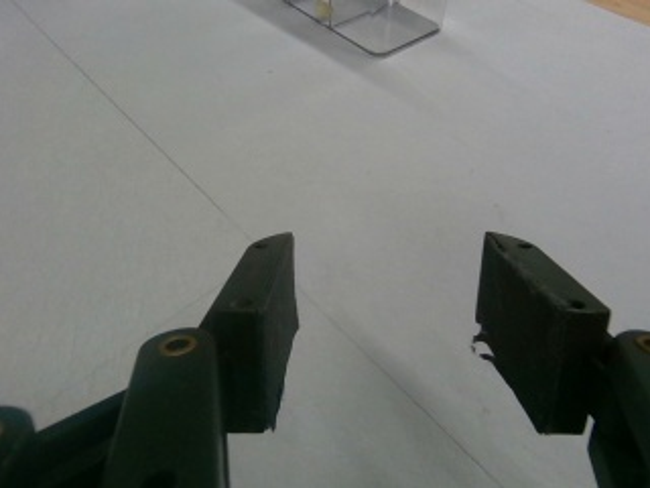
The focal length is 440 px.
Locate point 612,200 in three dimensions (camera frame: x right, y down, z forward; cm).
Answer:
(12.7, -1.9, 18.7)

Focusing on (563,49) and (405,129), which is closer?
(405,129)

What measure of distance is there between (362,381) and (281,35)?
0.216m

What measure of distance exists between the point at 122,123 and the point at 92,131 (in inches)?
0.55

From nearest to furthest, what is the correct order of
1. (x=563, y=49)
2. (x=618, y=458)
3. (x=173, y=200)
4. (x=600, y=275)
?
1. (x=618, y=458)
2. (x=600, y=275)
3. (x=173, y=200)
4. (x=563, y=49)

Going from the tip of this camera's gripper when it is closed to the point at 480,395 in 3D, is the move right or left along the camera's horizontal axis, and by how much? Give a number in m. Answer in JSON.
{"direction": "right", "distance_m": 0.034}

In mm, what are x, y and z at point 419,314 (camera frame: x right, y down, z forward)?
(34, 25, 155)

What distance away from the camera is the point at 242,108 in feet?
0.739

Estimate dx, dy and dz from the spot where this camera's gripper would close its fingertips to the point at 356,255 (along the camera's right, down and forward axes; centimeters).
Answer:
(-0.3, -0.2, 5.8)

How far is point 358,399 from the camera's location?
0.449ft

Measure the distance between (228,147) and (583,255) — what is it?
0.525 ft

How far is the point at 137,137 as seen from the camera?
0.211 meters

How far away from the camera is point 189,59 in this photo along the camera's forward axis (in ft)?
0.828

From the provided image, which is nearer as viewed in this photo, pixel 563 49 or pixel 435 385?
pixel 435 385

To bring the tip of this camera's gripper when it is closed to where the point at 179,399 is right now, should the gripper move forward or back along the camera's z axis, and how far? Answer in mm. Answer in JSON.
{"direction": "back", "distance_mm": 54}

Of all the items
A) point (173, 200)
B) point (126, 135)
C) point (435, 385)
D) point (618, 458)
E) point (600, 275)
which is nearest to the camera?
point (618, 458)

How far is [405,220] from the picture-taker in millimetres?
180

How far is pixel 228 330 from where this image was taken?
0.239 feet

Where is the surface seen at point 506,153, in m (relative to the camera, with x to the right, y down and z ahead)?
(0.087, -0.043, 0.205)

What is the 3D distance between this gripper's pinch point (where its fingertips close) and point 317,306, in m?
0.051

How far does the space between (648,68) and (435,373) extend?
0.241 meters

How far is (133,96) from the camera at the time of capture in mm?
231

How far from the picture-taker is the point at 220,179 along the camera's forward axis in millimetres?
194

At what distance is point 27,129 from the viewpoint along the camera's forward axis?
0.216m

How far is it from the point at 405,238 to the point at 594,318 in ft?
0.359

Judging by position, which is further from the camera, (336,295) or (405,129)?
(405,129)

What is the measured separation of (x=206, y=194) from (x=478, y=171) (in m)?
0.121
